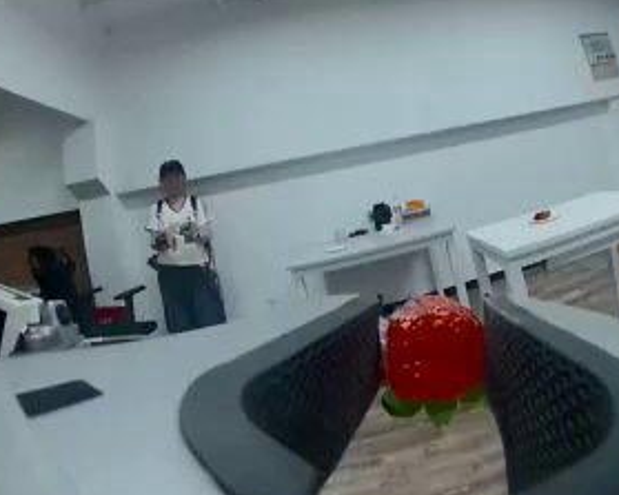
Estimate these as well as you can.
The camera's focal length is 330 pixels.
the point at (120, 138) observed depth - 3.09 m
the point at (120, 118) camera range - 3.07 m
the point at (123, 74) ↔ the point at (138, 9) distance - 0.63 m
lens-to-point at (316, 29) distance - 2.63 m
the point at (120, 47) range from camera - 2.97 m
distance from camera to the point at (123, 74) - 3.00 m
